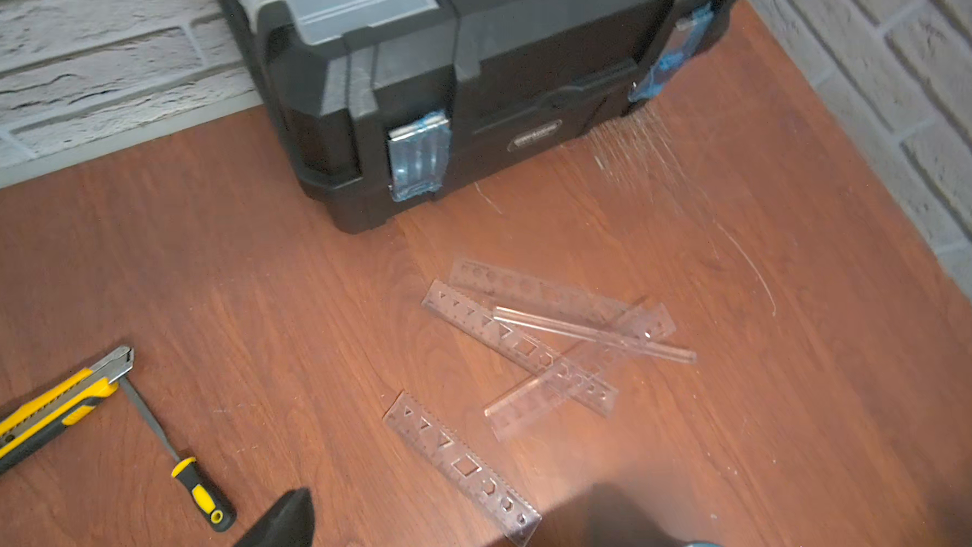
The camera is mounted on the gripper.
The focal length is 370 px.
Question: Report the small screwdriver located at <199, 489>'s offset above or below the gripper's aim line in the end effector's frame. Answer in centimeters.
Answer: Shift 17.7 centimeters down.

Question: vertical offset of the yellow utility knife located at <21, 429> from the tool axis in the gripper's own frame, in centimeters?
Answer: It's 13.4 centimeters down in the gripper's frame.

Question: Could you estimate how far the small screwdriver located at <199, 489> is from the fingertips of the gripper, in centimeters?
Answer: 29.7 centimeters in a straight line.

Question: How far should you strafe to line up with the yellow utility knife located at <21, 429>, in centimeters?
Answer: Close to 33.9 centimeters left.

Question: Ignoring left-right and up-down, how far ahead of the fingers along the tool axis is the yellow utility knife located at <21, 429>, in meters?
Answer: 0.146 meters along the approach axis.

